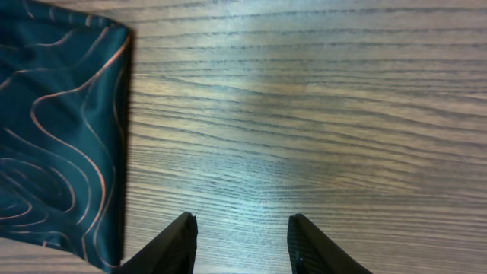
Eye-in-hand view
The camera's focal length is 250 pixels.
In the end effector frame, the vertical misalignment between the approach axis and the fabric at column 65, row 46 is 5.8 cm up.
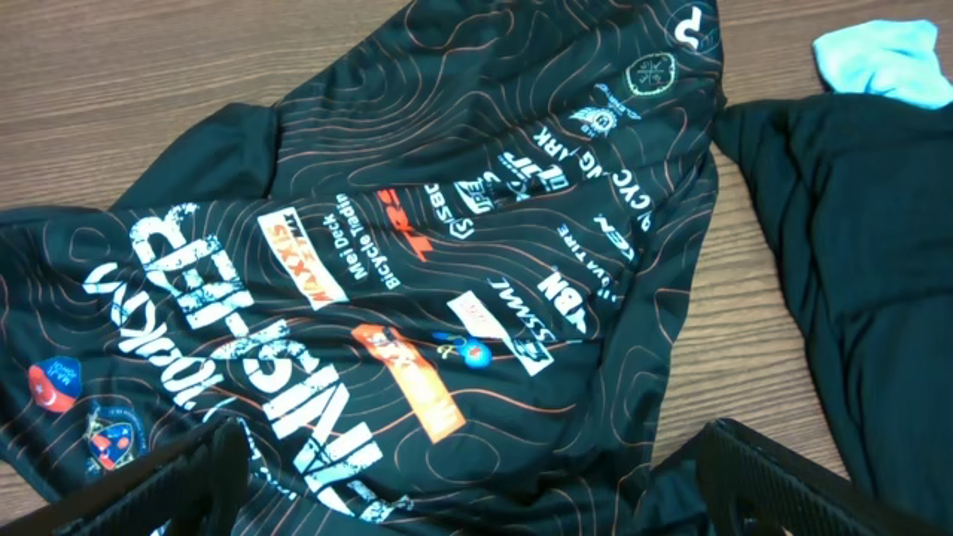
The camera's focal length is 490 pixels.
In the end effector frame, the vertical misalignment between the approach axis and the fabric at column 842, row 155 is 0.4 cm up.
